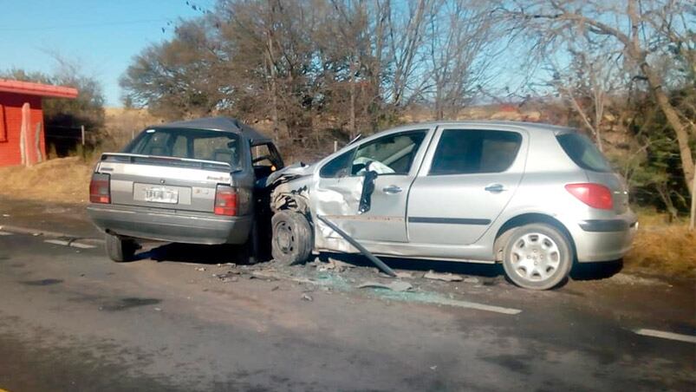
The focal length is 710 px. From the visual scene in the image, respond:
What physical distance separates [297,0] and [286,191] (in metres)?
11.0

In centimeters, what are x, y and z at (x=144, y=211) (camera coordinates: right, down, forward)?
(-220, 16, 768)

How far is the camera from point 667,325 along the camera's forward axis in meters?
6.05

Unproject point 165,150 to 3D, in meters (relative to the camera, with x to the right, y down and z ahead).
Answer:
(-2.25, -0.56, 8.80)

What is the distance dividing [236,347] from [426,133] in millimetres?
3449

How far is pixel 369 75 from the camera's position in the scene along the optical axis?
16891 millimetres

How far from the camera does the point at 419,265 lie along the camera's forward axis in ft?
27.4

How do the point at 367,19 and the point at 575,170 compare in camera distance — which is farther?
the point at 367,19

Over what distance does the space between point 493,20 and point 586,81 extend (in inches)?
82.7

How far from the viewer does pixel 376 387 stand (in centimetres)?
456

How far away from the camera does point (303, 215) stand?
8.20m

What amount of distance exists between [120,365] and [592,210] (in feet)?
14.7

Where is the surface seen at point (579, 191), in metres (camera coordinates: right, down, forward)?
(2.22, -0.05, 6.83)

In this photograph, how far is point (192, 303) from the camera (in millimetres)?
6613

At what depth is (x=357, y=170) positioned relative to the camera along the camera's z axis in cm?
804

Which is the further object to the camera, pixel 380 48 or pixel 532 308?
pixel 380 48

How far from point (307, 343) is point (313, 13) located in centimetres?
1379

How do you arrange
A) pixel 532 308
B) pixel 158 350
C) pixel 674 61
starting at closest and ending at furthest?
pixel 158 350 < pixel 532 308 < pixel 674 61

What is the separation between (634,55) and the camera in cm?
1171

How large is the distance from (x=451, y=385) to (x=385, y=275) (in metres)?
3.23

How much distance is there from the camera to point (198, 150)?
29.3 ft

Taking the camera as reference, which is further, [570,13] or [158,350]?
[570,13]

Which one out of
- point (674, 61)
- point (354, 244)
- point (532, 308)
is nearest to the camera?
point (532, 308)
